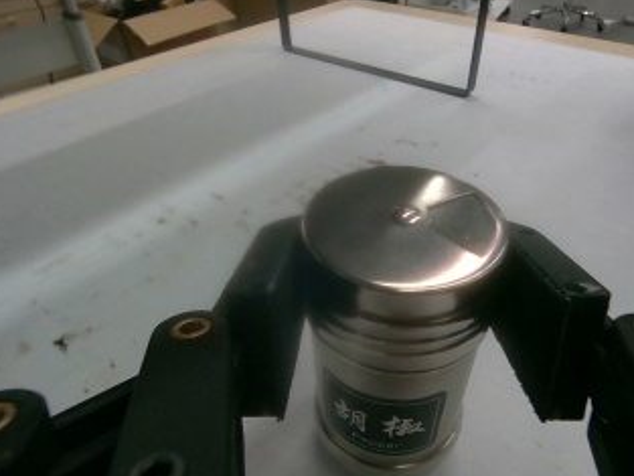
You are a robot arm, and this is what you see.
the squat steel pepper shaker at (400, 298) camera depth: 0.064m.
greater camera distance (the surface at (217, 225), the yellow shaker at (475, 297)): Yellow shaker not found.
